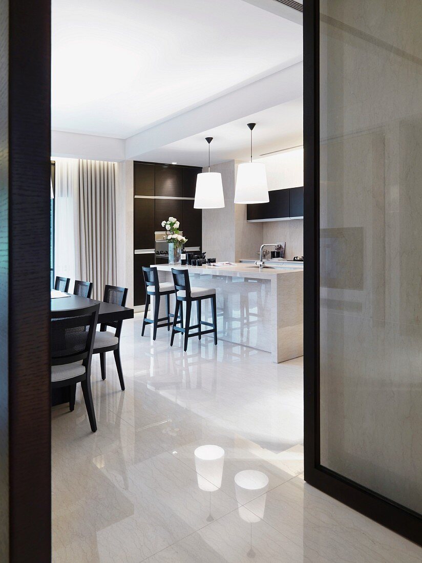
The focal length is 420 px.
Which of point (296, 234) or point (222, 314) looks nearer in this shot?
point (222, 314)

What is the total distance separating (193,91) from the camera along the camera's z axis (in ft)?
15.7

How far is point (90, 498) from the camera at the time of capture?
2.01 m

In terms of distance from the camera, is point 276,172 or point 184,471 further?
point 276,172

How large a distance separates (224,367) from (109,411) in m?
1.39

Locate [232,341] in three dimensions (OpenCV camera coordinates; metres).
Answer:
(0.26, 0.72, 5.07)

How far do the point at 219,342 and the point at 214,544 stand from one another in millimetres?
3449

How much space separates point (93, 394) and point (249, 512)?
6.15ft

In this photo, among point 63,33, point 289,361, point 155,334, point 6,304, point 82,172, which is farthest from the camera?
point 82,172

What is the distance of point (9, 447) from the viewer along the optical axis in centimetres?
96

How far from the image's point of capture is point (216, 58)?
390cm

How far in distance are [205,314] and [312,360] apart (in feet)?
11.4

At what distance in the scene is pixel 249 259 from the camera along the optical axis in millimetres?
7199

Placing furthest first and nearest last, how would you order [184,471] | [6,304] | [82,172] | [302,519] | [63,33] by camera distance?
[82,172]
[63,33]
[184,471]
[302,519]
[6,304]

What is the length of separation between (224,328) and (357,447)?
3.30 metres

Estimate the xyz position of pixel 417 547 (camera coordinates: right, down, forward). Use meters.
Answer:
(0.83, 1.07, 1.68)

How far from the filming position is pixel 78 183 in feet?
22.6

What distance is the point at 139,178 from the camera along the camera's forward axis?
23.1ft

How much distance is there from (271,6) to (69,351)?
2559 mm

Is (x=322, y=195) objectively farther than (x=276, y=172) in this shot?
No

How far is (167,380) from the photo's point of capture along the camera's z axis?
373cm

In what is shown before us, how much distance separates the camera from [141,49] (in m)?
3.70

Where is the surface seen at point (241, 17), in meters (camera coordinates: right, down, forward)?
(0.24, -2.01, 3.19)
